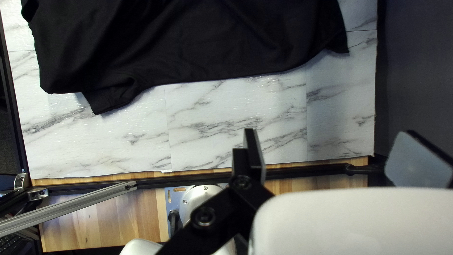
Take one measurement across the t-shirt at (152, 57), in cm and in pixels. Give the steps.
Actual span ≈ 54.5 cm
Endpoints: (37, 57), (312, 57)
Span in pixels = 312 - 37 = 275 px
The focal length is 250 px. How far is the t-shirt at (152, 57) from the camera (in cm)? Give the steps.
Distance from the camera = focal length × actual span / span in pixels = 250 × 54.5 / 275 = 49.5 cm
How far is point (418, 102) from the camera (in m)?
0.491
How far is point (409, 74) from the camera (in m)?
0.500
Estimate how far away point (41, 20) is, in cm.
48.7
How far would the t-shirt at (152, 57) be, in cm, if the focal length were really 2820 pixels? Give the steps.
Distance from the camera = focal length × actual span / span in pixels = 2820 × 54.5 / 275 = 558.9 cm
